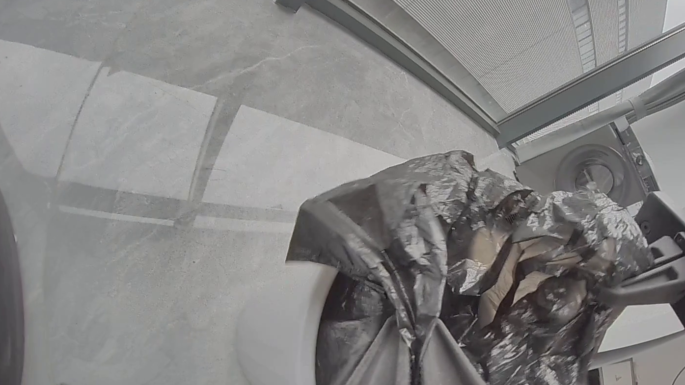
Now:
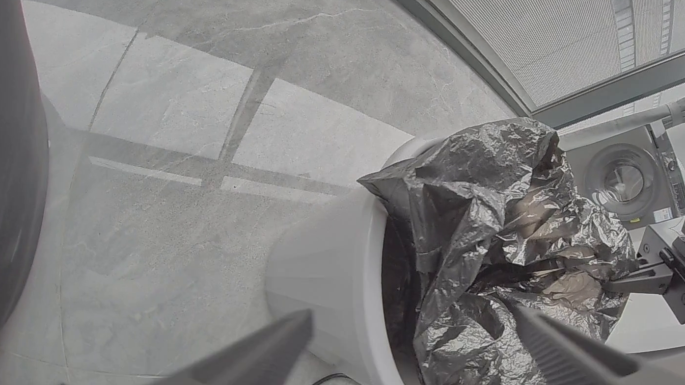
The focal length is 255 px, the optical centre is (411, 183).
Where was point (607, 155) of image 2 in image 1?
[575, 156]
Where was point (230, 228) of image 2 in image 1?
[196, 302]
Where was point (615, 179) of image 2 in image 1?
[585, 179]
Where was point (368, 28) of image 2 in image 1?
[319, 66]
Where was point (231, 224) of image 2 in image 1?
[197, 299]
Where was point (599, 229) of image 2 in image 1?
moved
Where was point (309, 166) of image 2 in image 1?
[267, 226]
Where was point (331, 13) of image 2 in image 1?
[278, 55]
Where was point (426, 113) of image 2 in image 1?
[386, 146]
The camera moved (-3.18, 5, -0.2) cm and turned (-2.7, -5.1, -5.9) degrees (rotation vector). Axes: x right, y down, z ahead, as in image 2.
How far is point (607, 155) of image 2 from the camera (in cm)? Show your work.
Same point in image 1: (575, 156)
Lens distortion: too large to triangulate
Depth ≈ 126.9 cm
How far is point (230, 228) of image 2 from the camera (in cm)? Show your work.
Same point in image 1: (196, 302)
Lens distortion: too large to triangulate
Depth ≈ 25.0 cm
